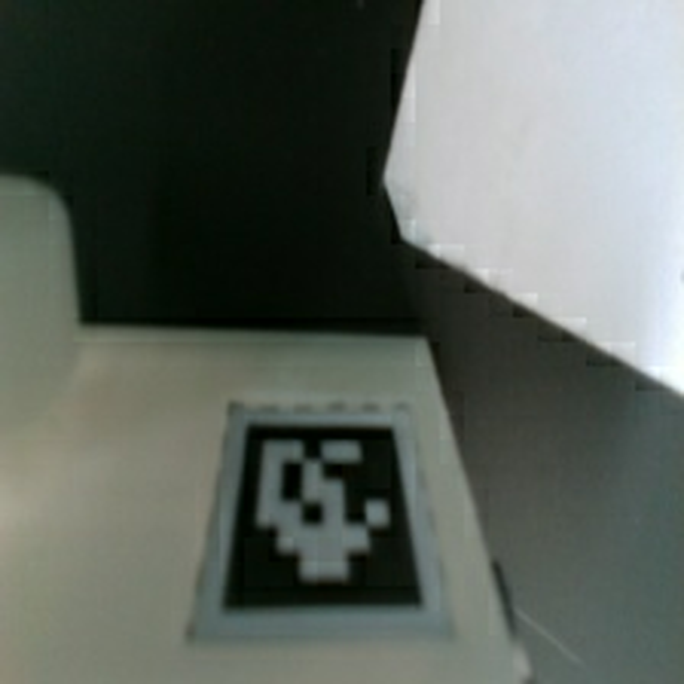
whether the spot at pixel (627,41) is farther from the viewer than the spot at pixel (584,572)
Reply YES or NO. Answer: NO.
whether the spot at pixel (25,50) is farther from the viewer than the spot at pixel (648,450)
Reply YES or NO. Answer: NO.
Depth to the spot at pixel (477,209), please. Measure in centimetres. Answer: About 8.0 cm.
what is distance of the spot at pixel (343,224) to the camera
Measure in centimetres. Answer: About 8.0 cm.
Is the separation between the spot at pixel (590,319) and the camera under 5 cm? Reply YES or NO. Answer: NO.
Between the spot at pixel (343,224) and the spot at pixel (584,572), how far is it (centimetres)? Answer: About 6.5 cm.
